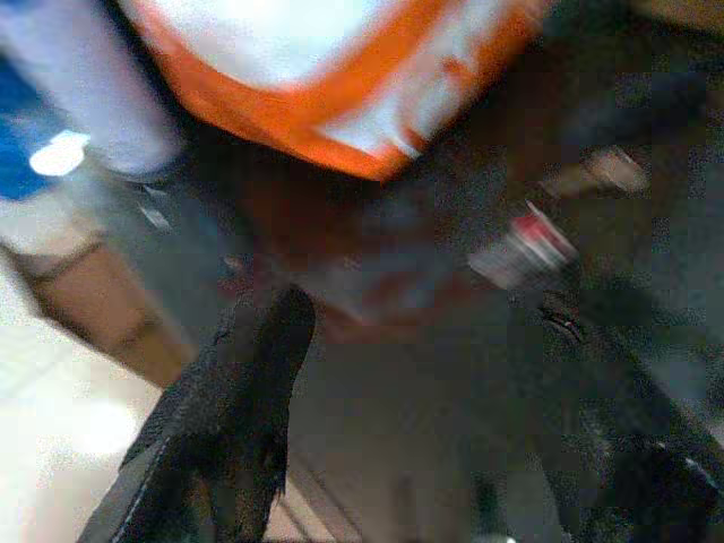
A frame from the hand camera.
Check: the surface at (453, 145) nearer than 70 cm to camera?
Yep

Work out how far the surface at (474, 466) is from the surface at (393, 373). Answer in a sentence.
That's roughly 6.2 cm.

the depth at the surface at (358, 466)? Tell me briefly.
Estimated at 23.2 cm.

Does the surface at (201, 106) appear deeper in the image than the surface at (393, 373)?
Yep

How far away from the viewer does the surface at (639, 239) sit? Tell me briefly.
About 25.9 cm from the camera.

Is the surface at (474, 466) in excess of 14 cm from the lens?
Yep

